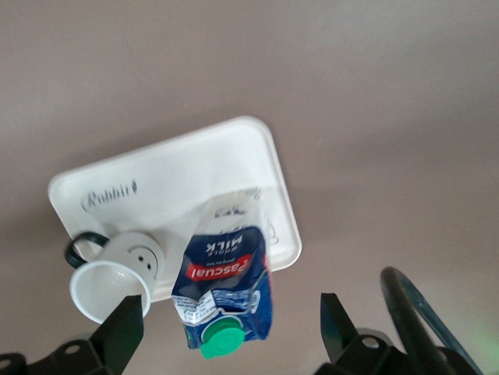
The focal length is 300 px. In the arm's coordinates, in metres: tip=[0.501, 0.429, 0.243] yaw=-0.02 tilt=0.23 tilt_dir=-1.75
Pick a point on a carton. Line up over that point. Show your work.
Carton: at (226, 280)
Spot straight below the gripper: (247, 172)
Error right in the picture ≈ -0.008 m
Error up in the picture ≈ -0.022 m
Picture right, in the arm's axes = (cos(yaw), sin(yaw)) = (cos(-0.02), sin(-0.02)) = (1.000, -0.020)
Picture up, in the arm's axes = (-sin(yaw), cos(yaw)) = (0.020, 1.000)
Move = error right × picture right + error up × picture up = -0.008 × (1.000, -0.020) + (-0.022) × (0.020, 1.000) = (-0.008, -0.022) m
Goal = tip + move = (0.501, 0.429) + (-0.008, -0.022) = (0.493, 0.407) m
Distance to move = √((-0.008)² + (-0.022)²) = 0.023 m
Already lined up (within 0.02 m)? 0.023 ≥ 0.02, so no
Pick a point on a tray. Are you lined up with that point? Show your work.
Tray: at (171, 180)
Spot straight below the gripper: (247, 172)
Error right in the picture ≈ -0.100 m
Error up in the picture ≈ -0.010 m
Picture right, in the arm's axes = (cos(yaw), sin(yaw)) = (cos(-0.02), sin(-0.02)) = (1.000, -0.020)
Picture up, in the arm's axes = (-sin(yaw), cos(yaw)) = (0.020, 1.000)
Move = error right × picture right + error up × picture up = -0.100 × (1.000, -0.020) + (-0.010) × (0.020, 1.000) = (-0.100, -0.008) m
Goal = tip + move = (0.501, 0.429) + (-0.100, -0.008) = (0.401, 0.421) m
Distance to move = √((-0.100)² + (-0.008)²) = 0.100 m
Lined up (within 0.02 m)? 0.100 ≥ 0.02, so no
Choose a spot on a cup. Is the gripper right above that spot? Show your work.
Cup: at (116, 277)
Spot straight below the gripper: (247, 172)
Error right in the picture ≈ -0.171 m
Error up in the picture ≈ -0.127 m
Picture right, in the arm's axes = (cos(yaw), sin(yaw)) = (cos(-0.02), sin(-0.02)) = (1.000, -0.020)
Picture up, in the arm's axes = (-sin(yaw), cos(yaw)) = (0.020, 1.000)
Move = error right × picture right + error up × picture up = -0.171 × (1.000, -0.020) + (-0.127) × (0.020, 1.000) = (-0.174, -0.124) m
Goal = tip + move = (0.501, 0.429) + (-0.174, -0.124) = (0.327, 0.305) m
Distance to move = √((-0.174)² + (-0.124)²) = 0.214 m
Lined up (within 0.02 m)? 0.214 ≥ 0.02, so no
